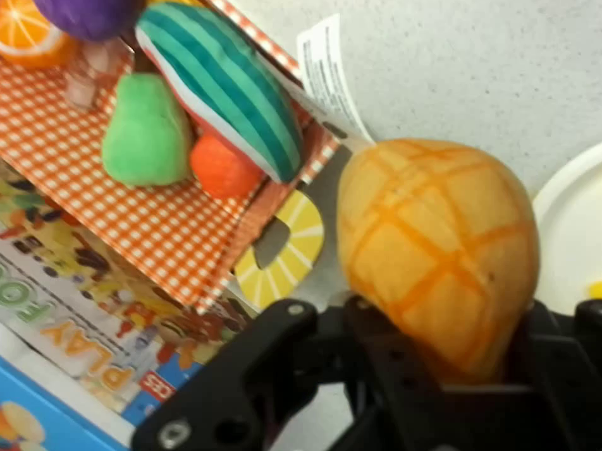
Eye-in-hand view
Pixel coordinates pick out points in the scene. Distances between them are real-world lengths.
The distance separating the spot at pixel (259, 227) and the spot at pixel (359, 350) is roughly 20.5 centimetres.
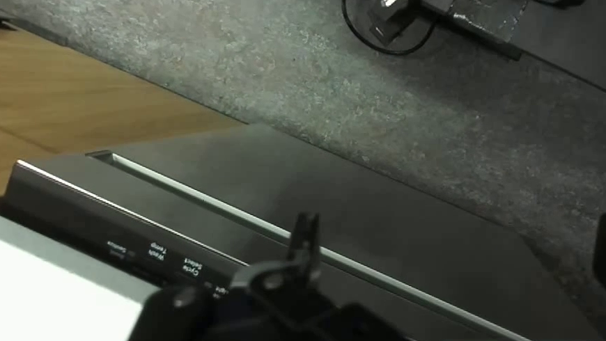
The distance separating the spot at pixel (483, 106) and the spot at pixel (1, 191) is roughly 99.1 centimetres.
